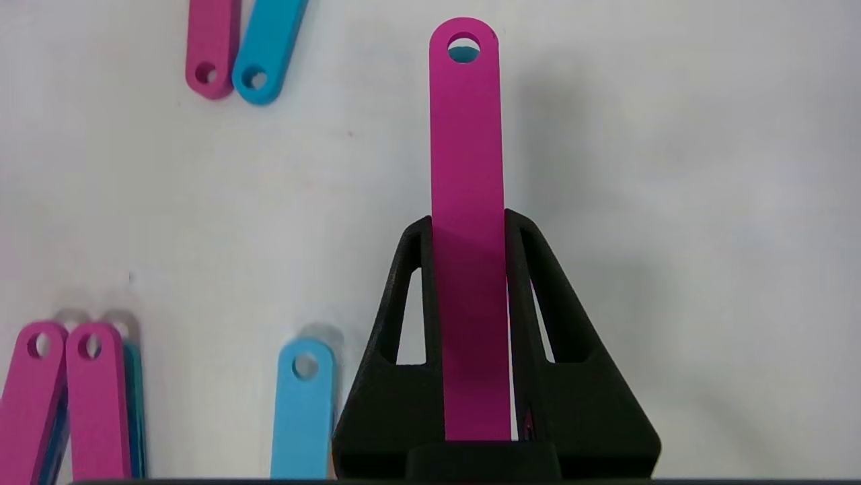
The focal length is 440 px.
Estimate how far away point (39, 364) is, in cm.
16.1
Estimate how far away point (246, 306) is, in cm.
16.9
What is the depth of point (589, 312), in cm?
15.8
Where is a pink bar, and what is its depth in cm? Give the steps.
Location: (466, 168)
Edges: (432, 230), (504, 227)
Apparent size = sqrt((504 - 432)^2 + (230 - 227)^2) = 72 px
Real size ≈ 2.1 cm
Depth = focal length * real size / apparent size = 440 * 2.1 / 72 = 12.8 cm
